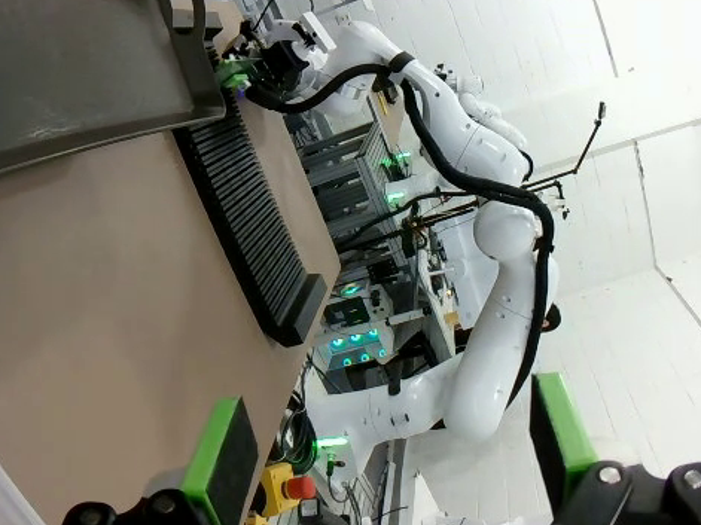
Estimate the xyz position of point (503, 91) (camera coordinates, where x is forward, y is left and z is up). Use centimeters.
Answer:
(395.1, -119.1, 133.5)

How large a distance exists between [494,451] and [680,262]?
2509mm

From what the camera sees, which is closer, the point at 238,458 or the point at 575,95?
the point at 238,458

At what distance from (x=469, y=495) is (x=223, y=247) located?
3.27 meters

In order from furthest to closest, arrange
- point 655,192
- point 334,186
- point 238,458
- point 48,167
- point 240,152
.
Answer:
point 655,192
point 334,186
point 240,152
point 48,167
point 238,458

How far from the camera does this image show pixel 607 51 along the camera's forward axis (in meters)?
3.64

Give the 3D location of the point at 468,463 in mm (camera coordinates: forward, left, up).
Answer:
(3635, -832, -1448)

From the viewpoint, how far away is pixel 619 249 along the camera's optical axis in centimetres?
442.4

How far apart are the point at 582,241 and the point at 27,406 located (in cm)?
472.0

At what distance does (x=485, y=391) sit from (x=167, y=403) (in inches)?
23.92

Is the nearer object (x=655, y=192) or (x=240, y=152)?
(x=240, y=152)

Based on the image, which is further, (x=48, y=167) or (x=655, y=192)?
(x=655, y=192)

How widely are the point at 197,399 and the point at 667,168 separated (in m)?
4.57

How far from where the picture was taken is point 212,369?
1.921ft

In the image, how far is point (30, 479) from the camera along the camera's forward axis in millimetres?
314

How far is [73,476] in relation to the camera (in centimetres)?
35.3

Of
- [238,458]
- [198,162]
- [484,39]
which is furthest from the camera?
[484,39]

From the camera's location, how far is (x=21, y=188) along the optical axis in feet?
1.25

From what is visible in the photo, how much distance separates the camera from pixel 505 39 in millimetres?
3754

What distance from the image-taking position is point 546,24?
3642mm

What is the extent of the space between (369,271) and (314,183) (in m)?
0.53

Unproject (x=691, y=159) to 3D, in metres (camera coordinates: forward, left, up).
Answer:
(3.902, -2.896, 0.863)

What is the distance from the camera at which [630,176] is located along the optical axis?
409.1 cm
